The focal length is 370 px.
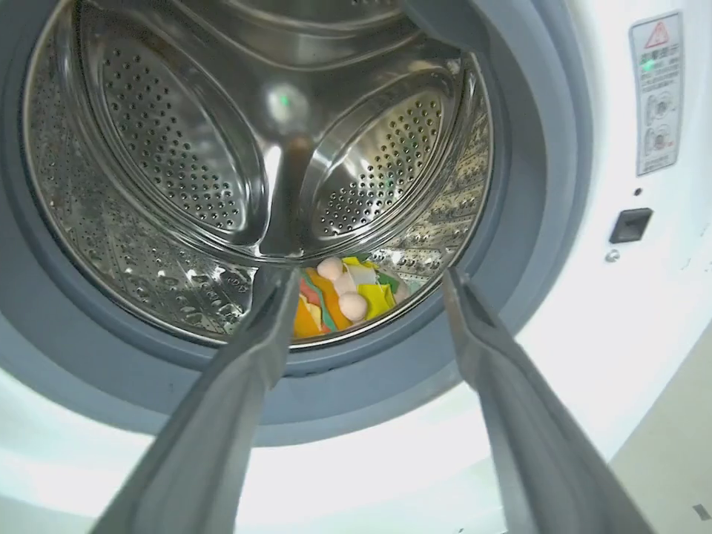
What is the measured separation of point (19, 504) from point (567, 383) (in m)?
0.410

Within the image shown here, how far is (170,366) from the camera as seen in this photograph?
288 mm

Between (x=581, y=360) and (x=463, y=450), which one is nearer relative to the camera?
(x=581, y=360)

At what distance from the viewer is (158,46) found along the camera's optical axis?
1.427ft

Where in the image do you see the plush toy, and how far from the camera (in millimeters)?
(345, 297), 446 millimeters

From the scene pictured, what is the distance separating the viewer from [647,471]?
1.743 ft

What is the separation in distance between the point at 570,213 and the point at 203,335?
30.1 cm

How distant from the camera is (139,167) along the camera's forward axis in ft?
1.694

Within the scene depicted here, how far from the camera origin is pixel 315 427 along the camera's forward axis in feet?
0.925

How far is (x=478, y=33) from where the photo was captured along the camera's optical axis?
0.506ft

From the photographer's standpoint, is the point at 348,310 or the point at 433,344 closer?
the point at 433,344

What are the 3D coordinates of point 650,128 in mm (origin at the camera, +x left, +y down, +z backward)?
(-152, -72, -173)

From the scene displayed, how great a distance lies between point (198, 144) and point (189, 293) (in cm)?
20.9

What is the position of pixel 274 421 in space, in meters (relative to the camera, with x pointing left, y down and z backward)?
(0.061, 0.116, -0.278)

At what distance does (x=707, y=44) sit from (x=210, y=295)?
1.769 feet

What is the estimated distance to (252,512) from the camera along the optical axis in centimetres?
31.3

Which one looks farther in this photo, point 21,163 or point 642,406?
point 642,406

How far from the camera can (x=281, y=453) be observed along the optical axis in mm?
300
